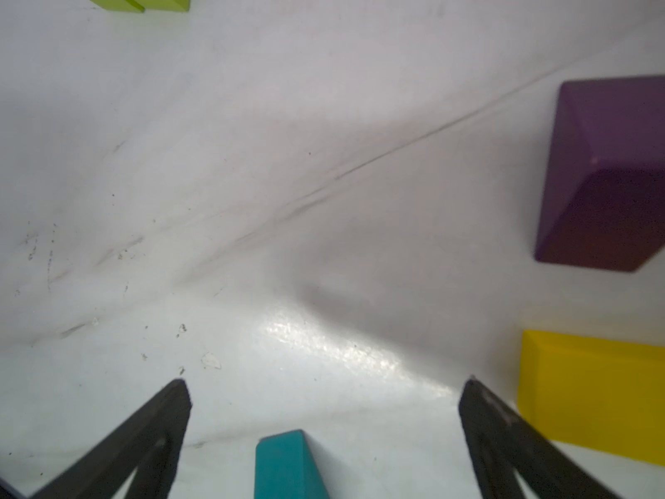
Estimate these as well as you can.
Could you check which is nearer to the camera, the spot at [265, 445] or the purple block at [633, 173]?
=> purple block at [633, 173]
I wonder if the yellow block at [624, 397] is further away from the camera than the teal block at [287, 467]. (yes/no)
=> No.
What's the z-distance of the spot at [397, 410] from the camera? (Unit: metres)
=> 0.128
